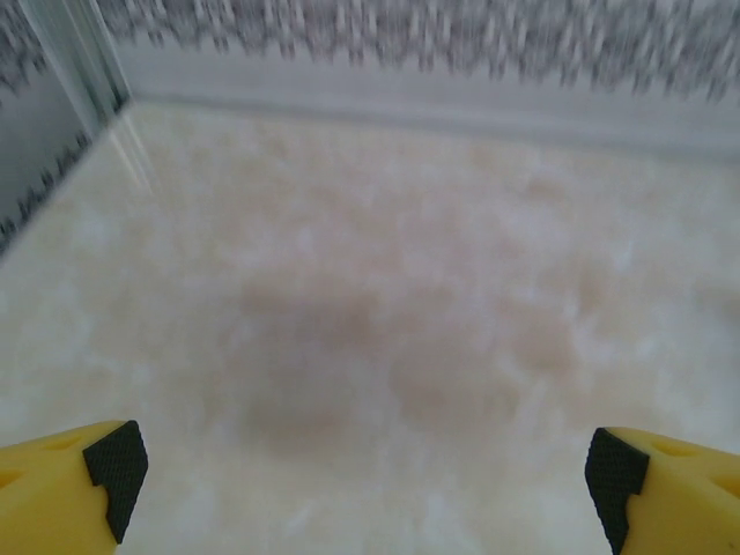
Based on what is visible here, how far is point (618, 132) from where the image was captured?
1.268 ft

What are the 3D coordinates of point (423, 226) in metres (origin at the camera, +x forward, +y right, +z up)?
(0.325, 0.044, 0.039)

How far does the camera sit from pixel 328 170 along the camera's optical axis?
359mm

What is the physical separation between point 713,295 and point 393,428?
0.757ft

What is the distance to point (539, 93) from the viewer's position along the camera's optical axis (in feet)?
1.258

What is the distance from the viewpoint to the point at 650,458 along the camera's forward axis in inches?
2.92

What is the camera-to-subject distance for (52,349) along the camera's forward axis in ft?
0.853

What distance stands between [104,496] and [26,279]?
0.272 metres

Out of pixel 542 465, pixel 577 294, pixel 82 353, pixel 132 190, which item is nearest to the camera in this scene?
pixel 542 465

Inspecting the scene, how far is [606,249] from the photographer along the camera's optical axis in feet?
1.036

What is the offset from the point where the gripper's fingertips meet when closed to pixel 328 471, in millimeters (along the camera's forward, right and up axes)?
(130, -17, -59)

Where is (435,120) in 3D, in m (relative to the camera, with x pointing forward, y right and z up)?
(0.401, 0.064, 0.142)

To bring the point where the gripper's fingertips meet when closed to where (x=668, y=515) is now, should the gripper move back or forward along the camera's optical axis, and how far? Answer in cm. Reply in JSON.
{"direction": "back", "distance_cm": 2.4}

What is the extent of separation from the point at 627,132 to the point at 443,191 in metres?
0.179

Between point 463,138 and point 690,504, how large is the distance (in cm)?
36.0

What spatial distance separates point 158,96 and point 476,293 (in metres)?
0.359

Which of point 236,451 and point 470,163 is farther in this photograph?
point 470,163

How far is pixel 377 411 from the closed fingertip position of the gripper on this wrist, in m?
0.153

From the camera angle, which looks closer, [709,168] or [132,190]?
[132,190]

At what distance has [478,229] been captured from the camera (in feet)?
1.065

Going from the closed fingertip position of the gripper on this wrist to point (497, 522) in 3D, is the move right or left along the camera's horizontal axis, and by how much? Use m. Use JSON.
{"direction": "right", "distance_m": 0.063}

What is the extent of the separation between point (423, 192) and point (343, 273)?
3.88 inches

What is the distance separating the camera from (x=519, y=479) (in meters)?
0.223

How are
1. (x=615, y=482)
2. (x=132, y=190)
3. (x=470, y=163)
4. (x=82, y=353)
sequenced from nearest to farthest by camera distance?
(x=615, y=482) → (x=82, y=353) → (x=132, y=190) → (x=470, y=163)

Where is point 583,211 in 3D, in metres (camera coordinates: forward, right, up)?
(0.338, 0.165, 0.053)

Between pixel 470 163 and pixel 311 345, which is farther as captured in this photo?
pixel 470 163

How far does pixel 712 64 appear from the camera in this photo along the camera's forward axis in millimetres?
350
